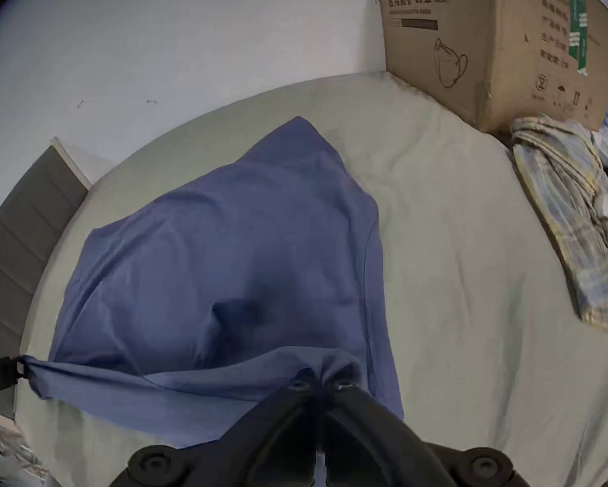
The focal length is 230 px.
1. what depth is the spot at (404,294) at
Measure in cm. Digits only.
19.6
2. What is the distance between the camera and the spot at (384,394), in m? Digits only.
0.138
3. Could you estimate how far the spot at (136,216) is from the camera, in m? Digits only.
0.353
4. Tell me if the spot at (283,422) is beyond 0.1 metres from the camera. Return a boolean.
False
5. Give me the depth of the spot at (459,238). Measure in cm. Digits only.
21.7
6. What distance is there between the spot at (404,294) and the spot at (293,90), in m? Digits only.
0.768
